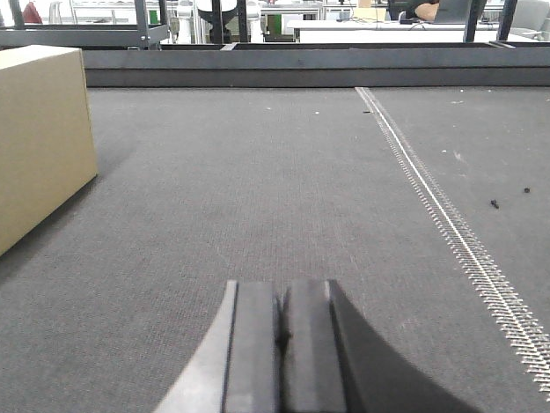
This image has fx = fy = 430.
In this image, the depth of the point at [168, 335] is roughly 0.30 meters.
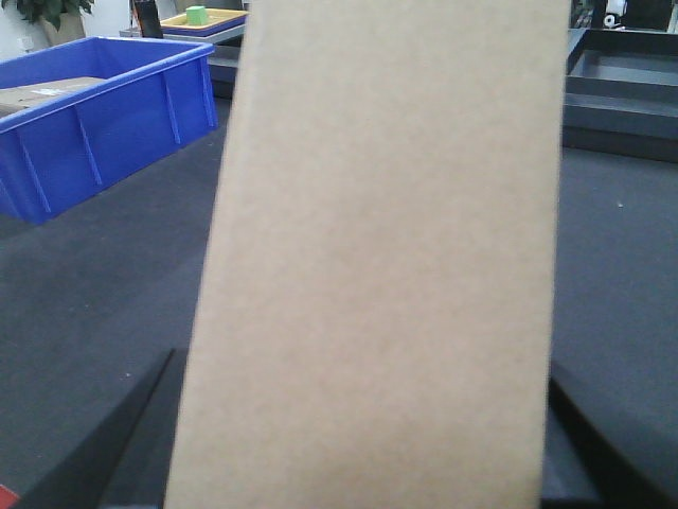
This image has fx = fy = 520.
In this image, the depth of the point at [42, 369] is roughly 0.58 meters.
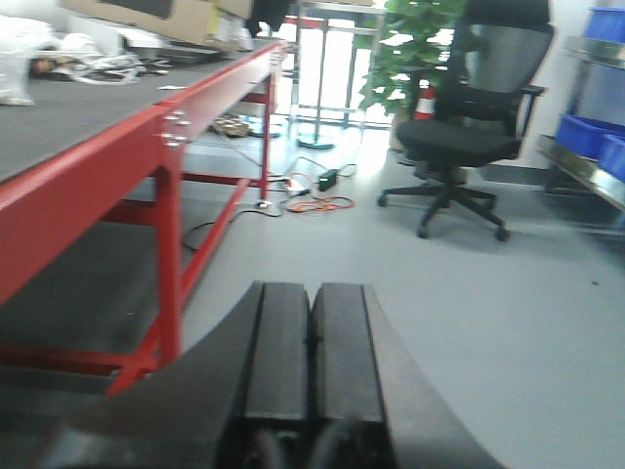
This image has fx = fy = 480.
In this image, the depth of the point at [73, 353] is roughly 1.24 meters.
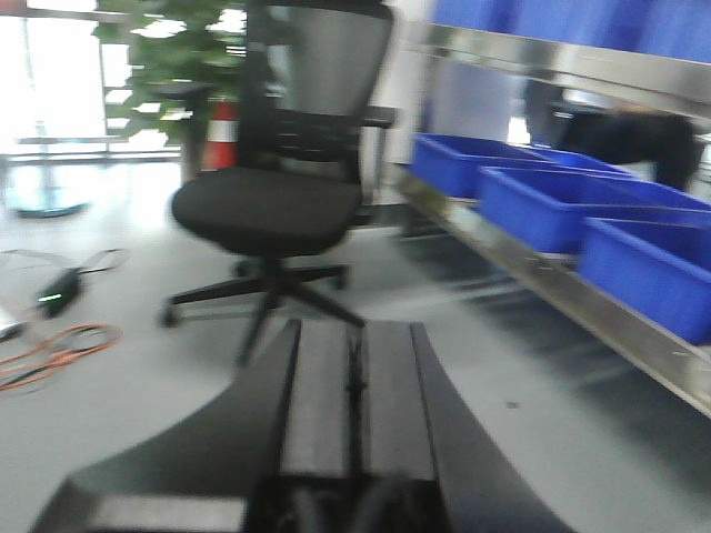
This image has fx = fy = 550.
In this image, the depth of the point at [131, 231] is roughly 2.22 meters.
